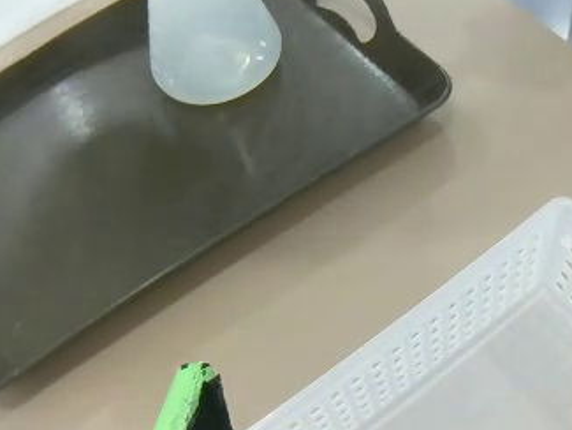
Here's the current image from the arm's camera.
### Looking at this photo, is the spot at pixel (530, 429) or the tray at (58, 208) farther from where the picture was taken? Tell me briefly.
The tray at (58, 208), I'd say.

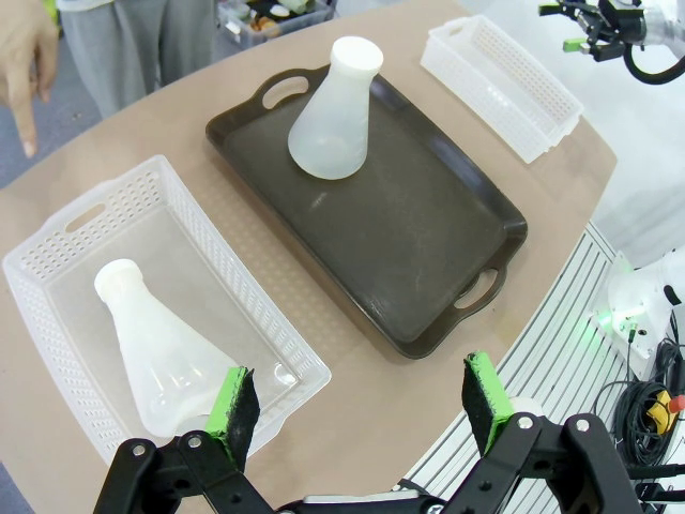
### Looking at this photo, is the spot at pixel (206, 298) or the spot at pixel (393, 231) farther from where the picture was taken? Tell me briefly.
The spot at pixel (393, 231), I'd say.

